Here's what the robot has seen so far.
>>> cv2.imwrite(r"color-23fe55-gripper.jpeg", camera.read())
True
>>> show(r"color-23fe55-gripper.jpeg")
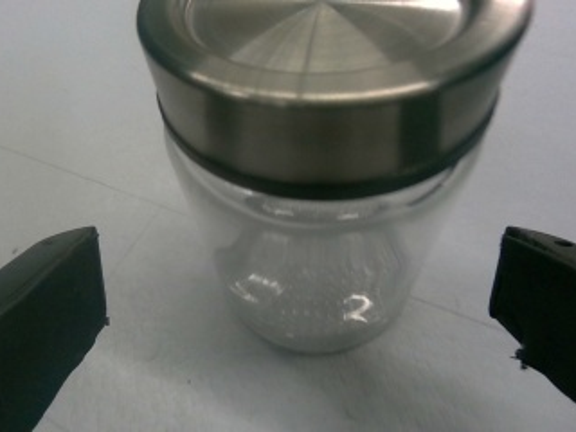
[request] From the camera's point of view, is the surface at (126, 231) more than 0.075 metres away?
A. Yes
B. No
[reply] A. Yes
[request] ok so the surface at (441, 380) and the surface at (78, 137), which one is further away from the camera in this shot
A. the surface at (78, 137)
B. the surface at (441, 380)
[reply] A. the surface at (78, 137)
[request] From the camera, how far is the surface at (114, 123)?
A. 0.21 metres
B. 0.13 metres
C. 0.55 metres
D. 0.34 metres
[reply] A. 0.21 metres
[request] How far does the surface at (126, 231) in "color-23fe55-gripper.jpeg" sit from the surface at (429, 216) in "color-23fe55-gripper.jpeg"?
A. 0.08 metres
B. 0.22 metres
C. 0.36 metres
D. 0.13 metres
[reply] D. 0.13 metres
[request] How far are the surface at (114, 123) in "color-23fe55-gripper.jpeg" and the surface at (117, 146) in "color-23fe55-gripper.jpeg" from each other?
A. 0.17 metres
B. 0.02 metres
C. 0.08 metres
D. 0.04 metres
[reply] B. 0.02 metres
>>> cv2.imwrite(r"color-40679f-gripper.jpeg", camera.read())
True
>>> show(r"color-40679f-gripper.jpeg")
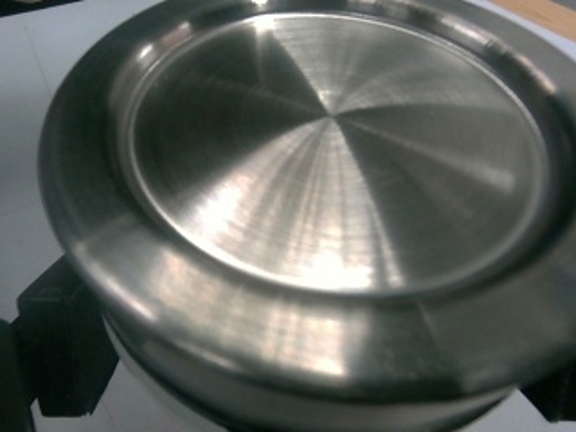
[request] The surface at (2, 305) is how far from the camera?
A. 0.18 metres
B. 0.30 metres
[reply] A. 0.18 metres
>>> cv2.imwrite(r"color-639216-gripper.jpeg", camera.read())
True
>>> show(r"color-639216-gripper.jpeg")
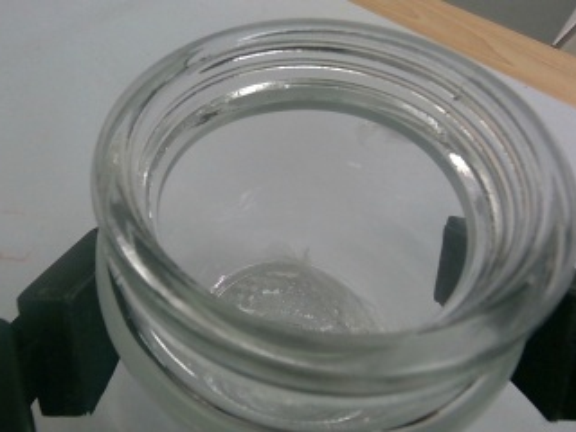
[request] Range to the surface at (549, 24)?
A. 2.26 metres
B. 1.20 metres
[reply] B. 1.20 metres
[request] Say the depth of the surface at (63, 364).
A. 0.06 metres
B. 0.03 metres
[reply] A. 0.06 metres
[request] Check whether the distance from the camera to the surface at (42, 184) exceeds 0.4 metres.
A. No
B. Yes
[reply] A. No
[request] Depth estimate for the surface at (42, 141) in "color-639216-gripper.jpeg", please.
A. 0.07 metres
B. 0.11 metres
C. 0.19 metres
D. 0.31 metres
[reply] C. 0.19 metres
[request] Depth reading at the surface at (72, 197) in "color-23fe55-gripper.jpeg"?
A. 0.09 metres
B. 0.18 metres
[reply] B. 0.18 metres
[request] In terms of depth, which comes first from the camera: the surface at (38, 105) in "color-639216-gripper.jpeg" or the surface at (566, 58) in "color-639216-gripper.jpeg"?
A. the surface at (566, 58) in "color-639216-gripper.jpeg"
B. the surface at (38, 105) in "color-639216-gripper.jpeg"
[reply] B. the surface at (38, 105) in "color-639216-gripper.jpeg"
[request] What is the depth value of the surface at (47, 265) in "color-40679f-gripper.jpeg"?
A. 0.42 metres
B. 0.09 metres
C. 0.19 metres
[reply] C. 0.19 metres
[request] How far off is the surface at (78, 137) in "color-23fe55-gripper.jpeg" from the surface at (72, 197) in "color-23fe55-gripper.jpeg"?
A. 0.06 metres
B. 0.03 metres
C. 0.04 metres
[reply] C. 0.04 metres
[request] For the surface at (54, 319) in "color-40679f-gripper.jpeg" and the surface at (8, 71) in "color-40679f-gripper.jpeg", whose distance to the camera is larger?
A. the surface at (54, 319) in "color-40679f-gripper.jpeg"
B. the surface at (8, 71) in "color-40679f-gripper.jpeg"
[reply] B. the surface at (8, 71) in "color-40679f-gripper.jpeg"
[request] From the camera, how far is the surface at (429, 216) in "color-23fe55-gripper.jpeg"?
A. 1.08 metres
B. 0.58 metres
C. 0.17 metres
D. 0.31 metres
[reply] C. 0.17 metres
